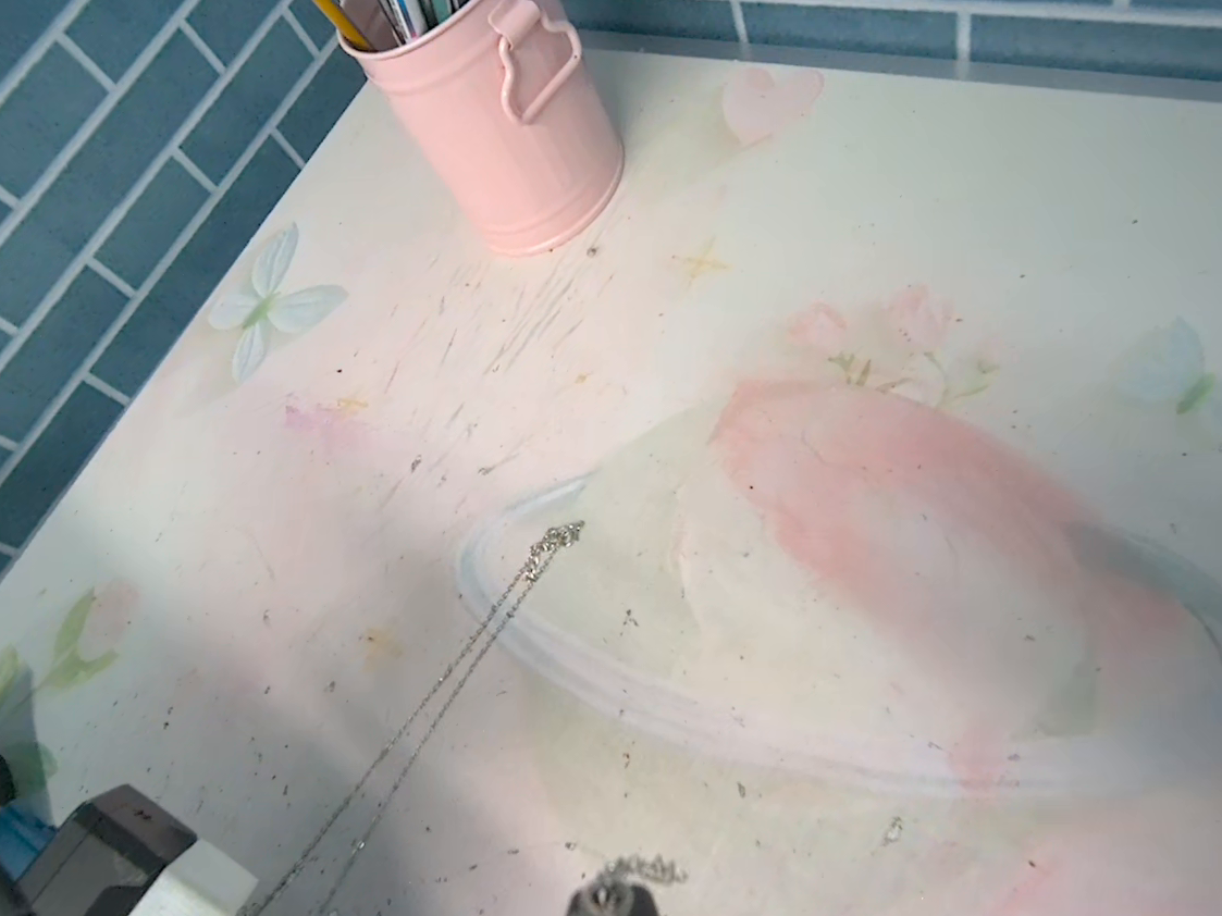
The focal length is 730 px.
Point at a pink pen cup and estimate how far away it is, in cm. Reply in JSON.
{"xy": [493, 98], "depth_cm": 31.4}
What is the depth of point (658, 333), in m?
0.343
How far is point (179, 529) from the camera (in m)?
0.418
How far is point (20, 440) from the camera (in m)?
0.497
